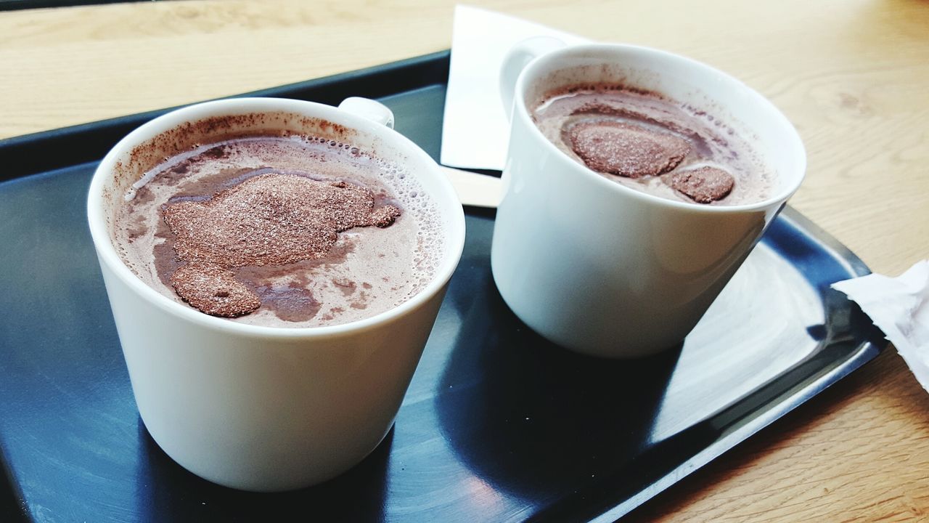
Estimate the real-world distance between the white mug with handle at (610, 225) and the hot chocolate at (281, 231). Give it in cm.
9.4

Estimate the real-world distance between the white paper napkin at (481, 86) and the white ceramic mug at (258, 367). Give it in cm.
23.4

Width across the white ceramic mug at (258, 367), please. Give it in cm.
9.7

